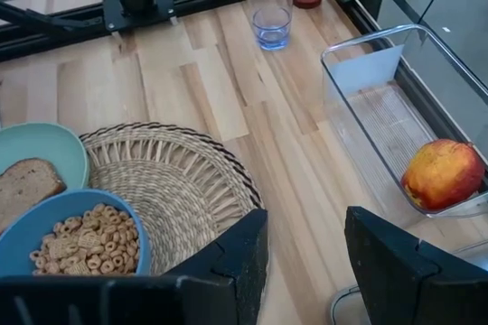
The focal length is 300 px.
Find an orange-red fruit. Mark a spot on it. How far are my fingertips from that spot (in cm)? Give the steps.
Where the fingertips would meet: at (310, 215), depth ≈ 10.9 cm
Orange-red fruit: at (444, 173), depth ≈ 31.8 cm
Ahead = object depth - fingertip depth = 31.8 - 10.9 = 20.9 cm
Right of the fingertips ≈ 16.6 cm
Down from the fingertips ≈ -1.0 cm
Straight-line distance = √(ahead² + right² + down²) = √(20.9² + 16.6² + (-1.0)²) = 26.7 cm
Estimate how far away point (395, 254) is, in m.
0.070
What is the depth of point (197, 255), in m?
0.067
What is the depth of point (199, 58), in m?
0.504
